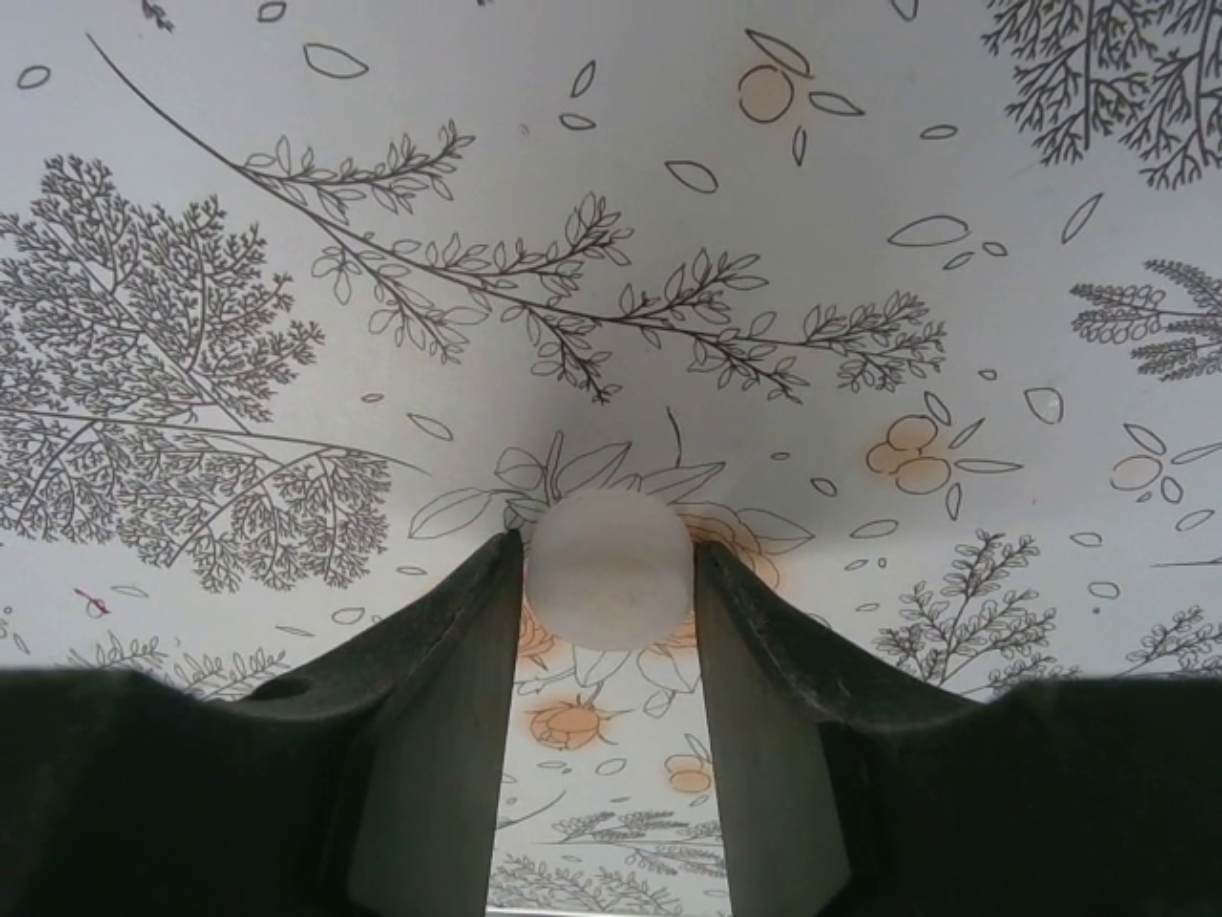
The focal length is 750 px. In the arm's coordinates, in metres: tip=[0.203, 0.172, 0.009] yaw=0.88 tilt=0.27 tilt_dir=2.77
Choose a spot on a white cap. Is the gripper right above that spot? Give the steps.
White cap: pixel (608, 554)
Going straight down, the gripper lands at: (605, 552)
Offset right in the picture ≈ 0.001 m
Offset up in the picture ≈ 0.006 m
Picture right, in the arm's axes = (cos(yaw), sin(yaw)) = (cos(0.88), sin(0.88)) = (0.637, 0.771)
Picture up, in the arm's axes = (-sin(yaw), cos(yaw)) = (-0.771, 0.637)
Move = offset right × picture right + offset up × picture up = 0.001 × (0.637, 0.771) + 0.006 × (-0.771, 0.637) = (-0.004, 0.005) m
Target = tip + move = (0.203, 0.172) + (-0.004, 0.005) = (0.199, 0.177) m
Distance to move = √((-0.004)² + 0.005²) = 0.006 m
Lined up (within 0.02 m)? 0.006 < 0.02, so yes
